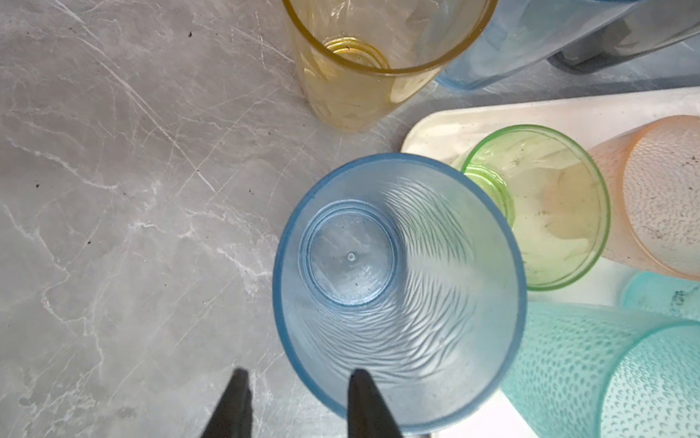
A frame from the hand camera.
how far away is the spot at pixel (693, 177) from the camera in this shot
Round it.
around 10 in
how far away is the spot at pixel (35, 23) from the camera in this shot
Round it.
around 10 in
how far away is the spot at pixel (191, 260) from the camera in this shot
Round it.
around 11 in
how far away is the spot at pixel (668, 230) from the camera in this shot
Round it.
around 10 in
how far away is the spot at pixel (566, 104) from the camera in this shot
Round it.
around 11 in
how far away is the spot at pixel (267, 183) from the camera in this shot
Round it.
around 11 in
